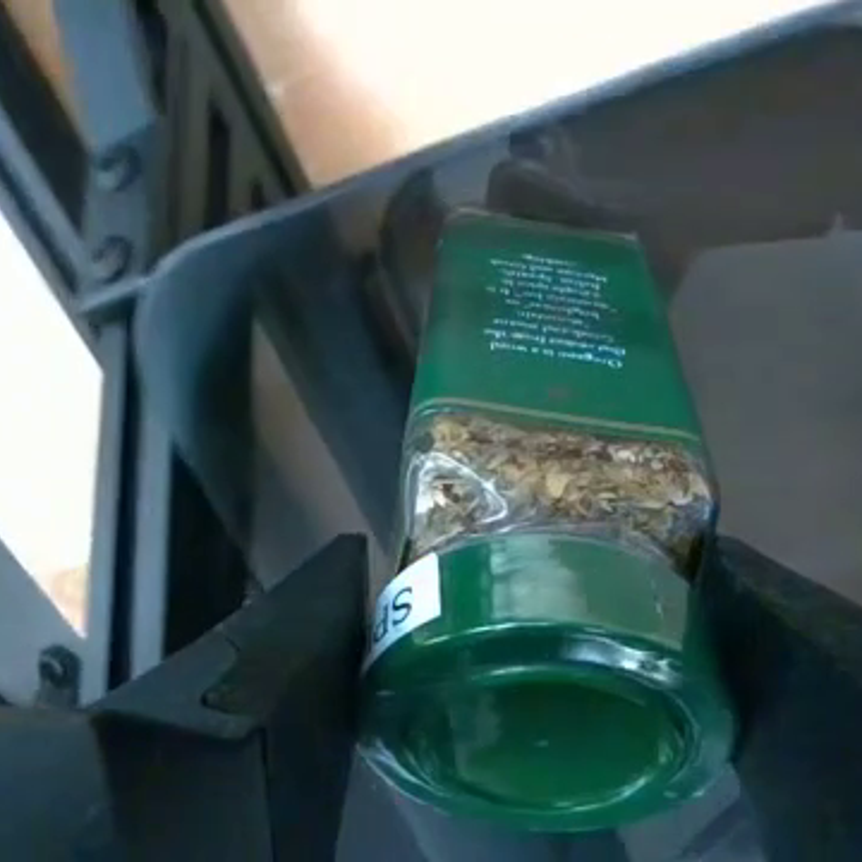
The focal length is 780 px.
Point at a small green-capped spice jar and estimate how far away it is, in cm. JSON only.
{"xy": [547, 709], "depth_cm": 8.4}
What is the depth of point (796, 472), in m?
0.200
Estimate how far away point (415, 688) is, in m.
0.081
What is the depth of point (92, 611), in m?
0.131
